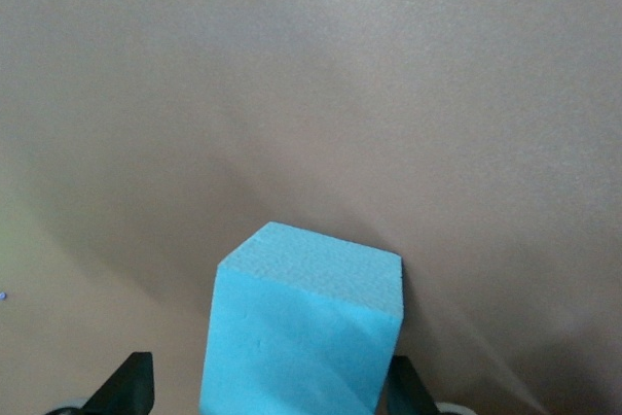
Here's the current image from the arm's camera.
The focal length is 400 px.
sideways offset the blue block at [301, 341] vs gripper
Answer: right by 12 millimeters
